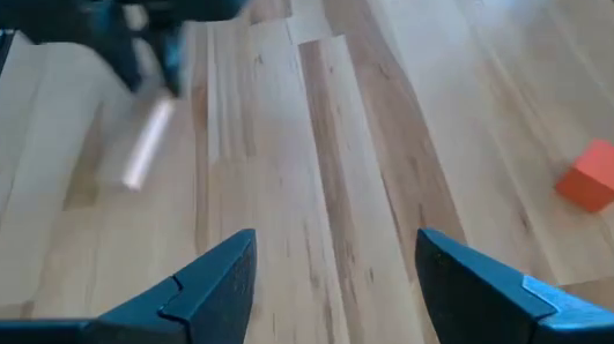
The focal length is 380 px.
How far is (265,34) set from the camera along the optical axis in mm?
368

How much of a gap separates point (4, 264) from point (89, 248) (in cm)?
6.9

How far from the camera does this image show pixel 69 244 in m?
0.283

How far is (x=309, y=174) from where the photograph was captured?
28.6cm

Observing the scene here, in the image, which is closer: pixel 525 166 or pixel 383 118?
pixel 525 166

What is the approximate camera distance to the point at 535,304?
0.064 metres

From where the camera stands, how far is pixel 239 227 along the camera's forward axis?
27.2 cm

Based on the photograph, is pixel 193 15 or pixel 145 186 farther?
pixel 145 186

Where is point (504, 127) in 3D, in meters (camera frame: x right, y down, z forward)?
(0.149, -0.033, 0.283)

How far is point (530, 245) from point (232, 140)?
8.99 inches

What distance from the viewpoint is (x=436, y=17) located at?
348mm

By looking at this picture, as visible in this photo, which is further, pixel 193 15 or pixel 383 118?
pixel 383 118

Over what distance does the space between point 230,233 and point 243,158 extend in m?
0.063

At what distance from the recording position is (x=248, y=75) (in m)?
0.344

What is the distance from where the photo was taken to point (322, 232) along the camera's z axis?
0.262 metres

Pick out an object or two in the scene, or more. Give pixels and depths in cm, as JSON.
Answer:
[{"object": "orange block", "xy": [599, 176], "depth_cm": 22.6}, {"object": "bar", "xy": [147, 144], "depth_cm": 32.1}]

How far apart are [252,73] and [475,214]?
22.2 cm

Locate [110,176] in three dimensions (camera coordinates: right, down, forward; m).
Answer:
(-0.164, 0.003, 0.310)
